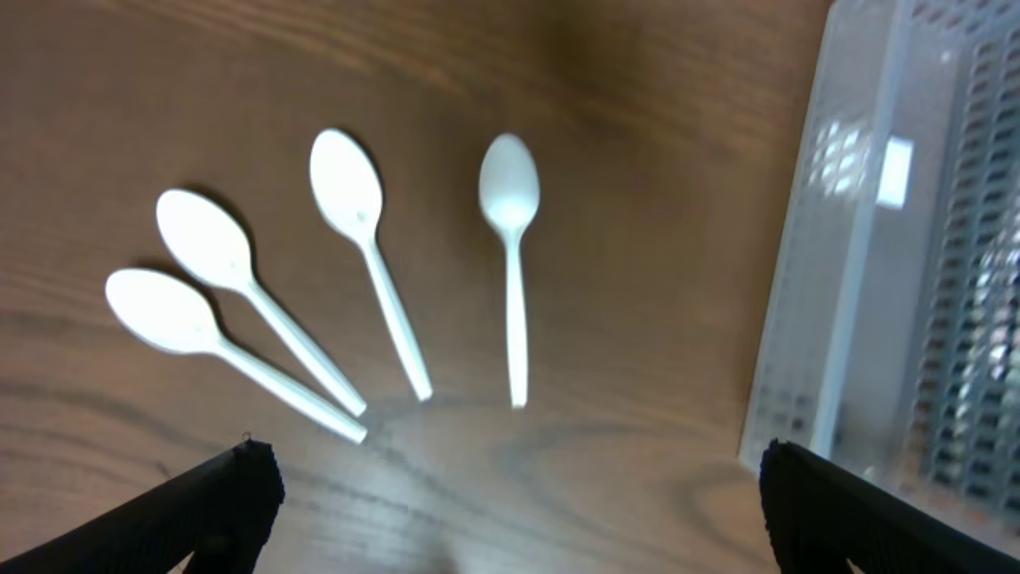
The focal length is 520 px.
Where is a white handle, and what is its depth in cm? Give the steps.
Location: (274, 381)
Endpoints: (220, 347), (363, 438)
Size in the image = sqrt((363 - 220)^2 + (438 - 347)^2) = 169 px
Actual size ≈ 10.0 cm
Distance = focal length * actual size / size in the image = 520 * 10.0 / 169 = 30.8 cm
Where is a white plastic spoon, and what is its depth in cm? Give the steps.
Location: (507, 180)
Endpoints: (510, 134), (510, 393)
Size in the image = 393 - 134 = 259 px
Actual size ≈ 16.3 cm
Distance = focal length * actual size / size in the image = 520 * 16.3 / 259 = 32.7 cm
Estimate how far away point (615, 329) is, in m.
0.330
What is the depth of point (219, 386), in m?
0.308
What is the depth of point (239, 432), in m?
0.308
